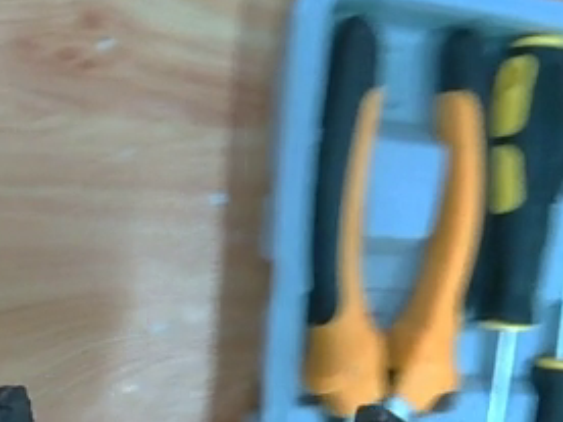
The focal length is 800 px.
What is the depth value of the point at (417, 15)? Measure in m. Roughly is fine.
Its depth is about 0.23 metres.
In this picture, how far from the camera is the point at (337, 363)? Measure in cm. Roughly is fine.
That's 22 centimetres.
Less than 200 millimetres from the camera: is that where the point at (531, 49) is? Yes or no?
no
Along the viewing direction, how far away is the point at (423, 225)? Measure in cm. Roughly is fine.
About 23 centimetres.
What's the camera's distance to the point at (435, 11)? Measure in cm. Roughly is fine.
I'd say 23 centimetres.
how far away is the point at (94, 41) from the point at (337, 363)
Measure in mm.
My estimate is 107 millimetres.
